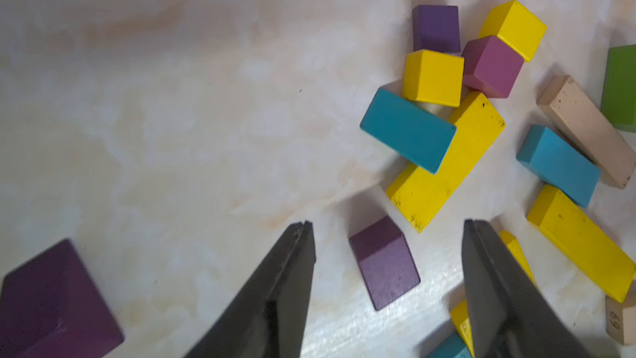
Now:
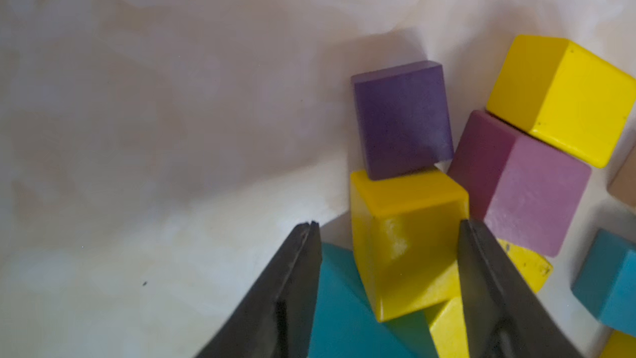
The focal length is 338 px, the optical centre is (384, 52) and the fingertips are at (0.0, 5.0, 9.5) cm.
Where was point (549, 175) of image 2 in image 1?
[503, 57]
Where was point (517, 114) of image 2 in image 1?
[490, 31]
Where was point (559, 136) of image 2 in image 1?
[508, 40]
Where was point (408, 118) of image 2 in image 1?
[439, 25]
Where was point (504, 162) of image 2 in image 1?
[483, 47]
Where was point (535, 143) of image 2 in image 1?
[497, 40]
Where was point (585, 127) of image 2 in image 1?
[521, 38]
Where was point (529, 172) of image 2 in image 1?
[493, 54]
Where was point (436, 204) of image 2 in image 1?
[449, 59]
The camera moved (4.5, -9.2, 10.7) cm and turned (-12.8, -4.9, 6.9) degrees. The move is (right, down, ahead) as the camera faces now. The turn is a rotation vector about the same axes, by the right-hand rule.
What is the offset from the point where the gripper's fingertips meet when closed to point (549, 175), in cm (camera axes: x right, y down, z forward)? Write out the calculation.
Match in image 1: (503, 57)
Lens distortion: small
Without the rotation = (503, 57) rotated by (12.8, 4.9, -6.9) degrees = (535, -38)
Parallax in y = -38 - 175 = -213 px
Pixels from centre = -38 - 52 = -90 px
Depth = (focal length × move down - pixels from centre × move ahead) / parallax = (338 × (-9.2) - (-90) × 10.7) / (-213) = (-3109.6 - (-963)) / (-213) = -2146.6 / (-213) = 10.1 cm
Right of the camera ≈ 4.9 cm
Down from the camera ≈ 3.5 cm
Offset = (right, down, depth) - fingertips = (4.9, 3.5, 10.1) - (0.0, 5.0, 9.5) = (4.9, -1.5, 0.6) cm
Between the fingers? maybe
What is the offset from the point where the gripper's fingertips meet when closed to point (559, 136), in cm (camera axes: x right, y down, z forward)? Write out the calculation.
Match in image 1: (508, 40)
Lens distortion: small
Without the rotation = (508, 40) rotated by (12.8, 4.9, -6.9) degrees = (540, -57)
Parallax in y = -57 - 136 = -193 px
Pixels from centre = -57 - 52 = -109 px
Depth = (focal length × move down - pixels from centre × move ahead) / parallax = (338 × (-9.2) - (-109) × 10.7) / (-193) = (-3109.6 - (-1166.3)) / (-193) = -1943.3 / (-193) = 10.1 cm
Right of the camera ≈ 5.2 cm
Down from the camera ≈ 2.3 cm
Offset = (right, down, depth) - fingertips = (5.2, 2.3, 10.1) - (0.0, 5.0, 9.5) = (5.2, -2.7, 0.6) cm
Between the fingers? no
